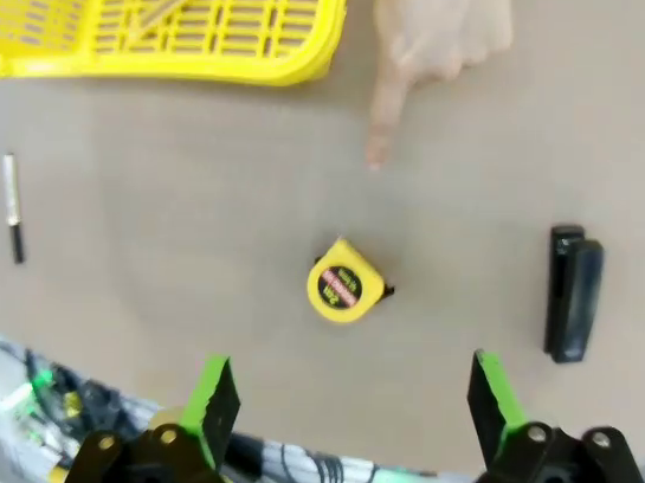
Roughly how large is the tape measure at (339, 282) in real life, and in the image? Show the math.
Actual span ≈ 5.9 cm
Opposite edges: (317, 261), (367, 310)
Span in the image = sqrt((367 - 317)^2 + (310 - 261)^2) = 70 px
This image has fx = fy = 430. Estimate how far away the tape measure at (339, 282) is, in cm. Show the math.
Depth = focal length * actual span / span in the image = 430 * 5.9 / 70 = 36.2 cm
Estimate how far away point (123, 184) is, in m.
0.40
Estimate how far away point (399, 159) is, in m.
0.36
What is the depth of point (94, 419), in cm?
59.6
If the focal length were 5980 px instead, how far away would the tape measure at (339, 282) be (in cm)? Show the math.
Depth = focal length * actual span / span in the image = 5980 * 5.9 / 70 = 504.0 cm
